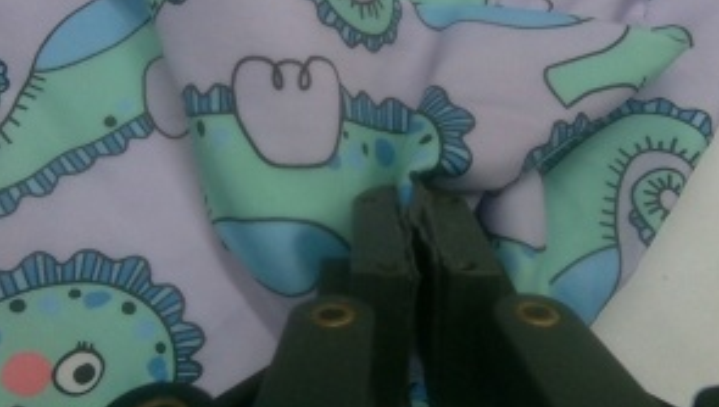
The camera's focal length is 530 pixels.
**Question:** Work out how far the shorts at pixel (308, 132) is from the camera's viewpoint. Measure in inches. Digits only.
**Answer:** 3.6

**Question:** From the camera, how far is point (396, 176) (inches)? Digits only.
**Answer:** 4.0

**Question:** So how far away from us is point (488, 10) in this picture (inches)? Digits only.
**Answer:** 4.3

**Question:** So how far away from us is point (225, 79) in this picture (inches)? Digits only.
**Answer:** 3.5

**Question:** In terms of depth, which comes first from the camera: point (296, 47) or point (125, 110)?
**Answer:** point (296, 47)

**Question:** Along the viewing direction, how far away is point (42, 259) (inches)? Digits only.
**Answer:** 4.4

